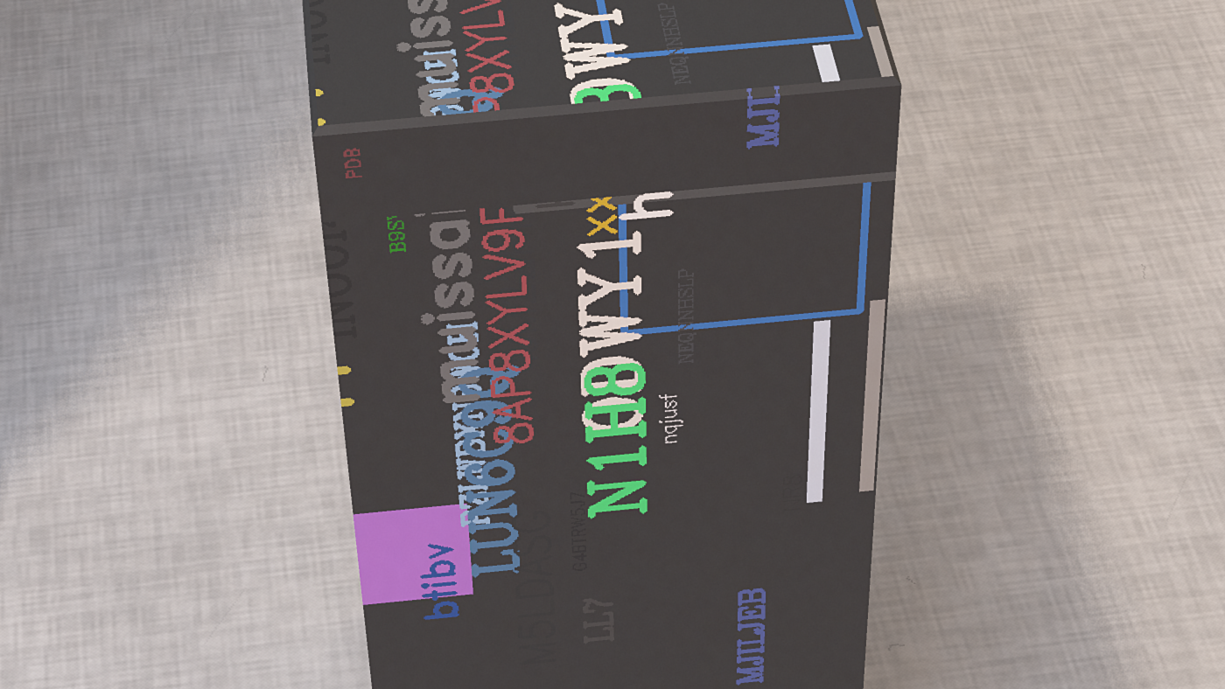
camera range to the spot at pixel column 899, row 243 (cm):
59.1
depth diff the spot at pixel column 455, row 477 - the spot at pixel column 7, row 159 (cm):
-24.4
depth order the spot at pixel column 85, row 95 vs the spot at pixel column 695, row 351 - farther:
spot at pixel column 85, row 95
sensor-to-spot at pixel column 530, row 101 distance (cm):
33.3
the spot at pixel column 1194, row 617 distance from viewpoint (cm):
51.8
